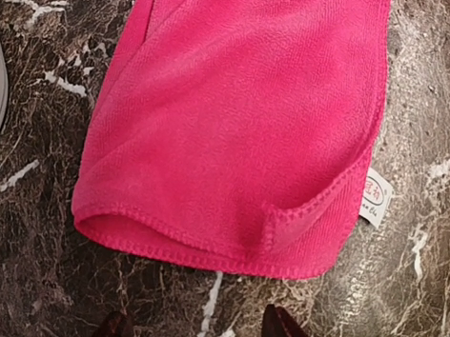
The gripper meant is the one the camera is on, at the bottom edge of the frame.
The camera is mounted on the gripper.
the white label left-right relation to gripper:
right
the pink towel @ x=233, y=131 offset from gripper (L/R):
1.8 cm right
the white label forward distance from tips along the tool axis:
7.0 cm
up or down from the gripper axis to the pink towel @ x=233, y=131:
up
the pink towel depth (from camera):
16.0 cm
